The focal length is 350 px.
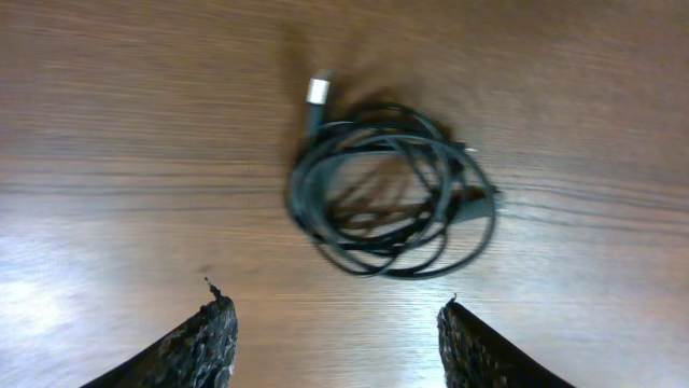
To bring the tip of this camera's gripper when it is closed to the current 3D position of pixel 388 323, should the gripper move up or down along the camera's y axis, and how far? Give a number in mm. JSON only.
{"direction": "down", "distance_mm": 61}

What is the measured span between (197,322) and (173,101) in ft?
0.442

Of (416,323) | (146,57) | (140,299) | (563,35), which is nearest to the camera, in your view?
(146,57)

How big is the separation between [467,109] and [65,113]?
0.210 m

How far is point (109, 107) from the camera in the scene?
0.171 meters

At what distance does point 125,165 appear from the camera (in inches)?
7.22

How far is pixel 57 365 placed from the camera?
0.228 meters

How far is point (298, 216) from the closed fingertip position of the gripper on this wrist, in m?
0.118

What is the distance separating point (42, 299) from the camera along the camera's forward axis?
207mm

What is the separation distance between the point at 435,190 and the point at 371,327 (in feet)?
0.370

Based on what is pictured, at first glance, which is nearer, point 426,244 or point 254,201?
point 254,201

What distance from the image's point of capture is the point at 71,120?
0.171 metres

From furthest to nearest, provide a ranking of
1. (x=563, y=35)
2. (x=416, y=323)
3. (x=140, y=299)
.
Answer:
(x=416, y=323) > (x=140, y=299) > (x=563, y=35)

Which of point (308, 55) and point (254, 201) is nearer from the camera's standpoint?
point (308, 55)

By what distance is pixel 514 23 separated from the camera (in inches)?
7.25

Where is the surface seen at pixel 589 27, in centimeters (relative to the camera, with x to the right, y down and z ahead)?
(13.5, -9.2, 19.1)

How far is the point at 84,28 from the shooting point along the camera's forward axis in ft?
0.514

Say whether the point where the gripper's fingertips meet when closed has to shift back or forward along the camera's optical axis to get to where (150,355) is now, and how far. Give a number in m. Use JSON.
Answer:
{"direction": "back", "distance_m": 0.031}

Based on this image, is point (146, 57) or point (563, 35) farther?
point (563, 35)

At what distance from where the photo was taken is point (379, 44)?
0.178 m

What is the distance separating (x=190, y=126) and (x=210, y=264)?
0.280 ft

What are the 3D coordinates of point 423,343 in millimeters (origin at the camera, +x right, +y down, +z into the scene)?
(61, 115, 270)

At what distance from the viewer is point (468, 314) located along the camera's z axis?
85mm

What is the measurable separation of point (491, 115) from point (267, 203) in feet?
0.460

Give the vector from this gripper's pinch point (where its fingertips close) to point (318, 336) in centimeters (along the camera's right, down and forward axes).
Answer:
(-1.9, 6.9, 15.6)

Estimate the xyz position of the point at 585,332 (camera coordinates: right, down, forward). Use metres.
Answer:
(0.204, 0.117, 0.295)

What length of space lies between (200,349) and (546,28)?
218 mm
